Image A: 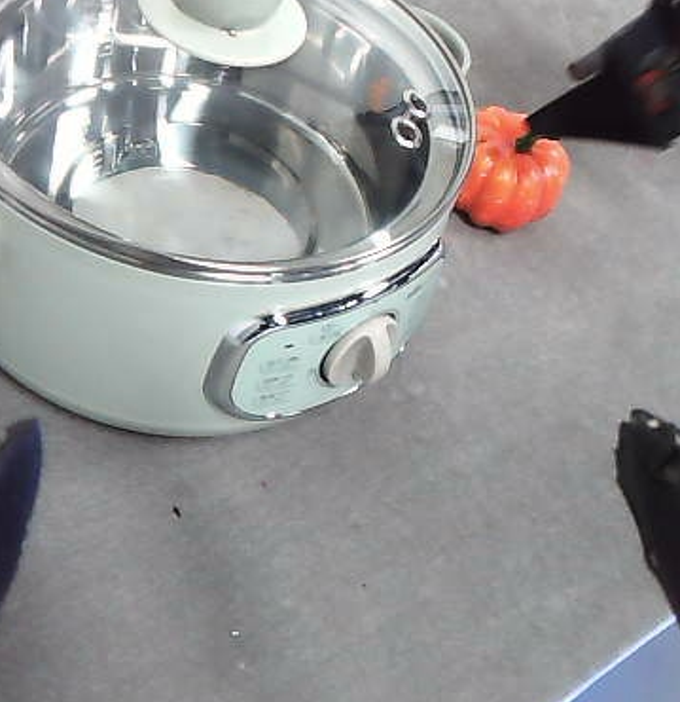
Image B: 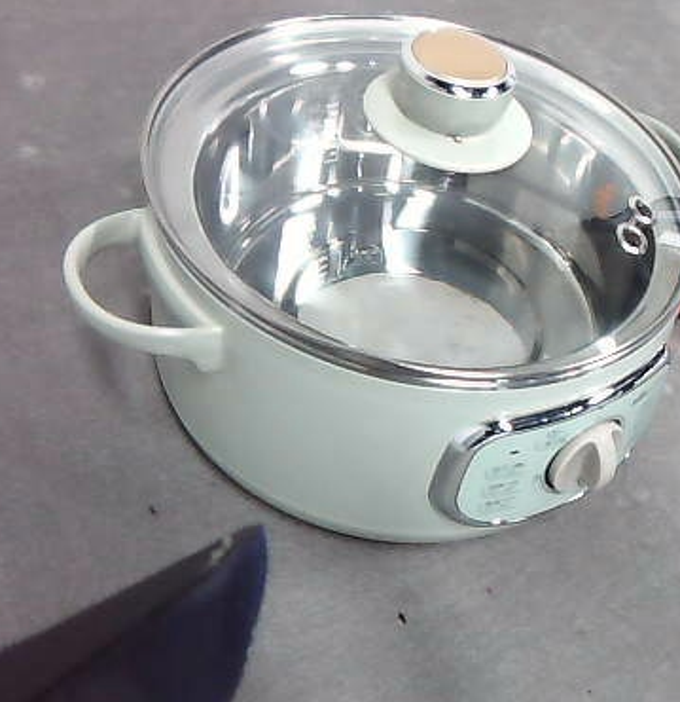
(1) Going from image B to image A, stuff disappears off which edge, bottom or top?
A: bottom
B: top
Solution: B
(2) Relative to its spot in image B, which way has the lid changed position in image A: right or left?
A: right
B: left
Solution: B
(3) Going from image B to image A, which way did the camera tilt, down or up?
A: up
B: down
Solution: B
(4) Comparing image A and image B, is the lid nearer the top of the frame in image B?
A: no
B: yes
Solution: A
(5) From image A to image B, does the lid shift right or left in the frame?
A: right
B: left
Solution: A
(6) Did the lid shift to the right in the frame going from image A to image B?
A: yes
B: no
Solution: A
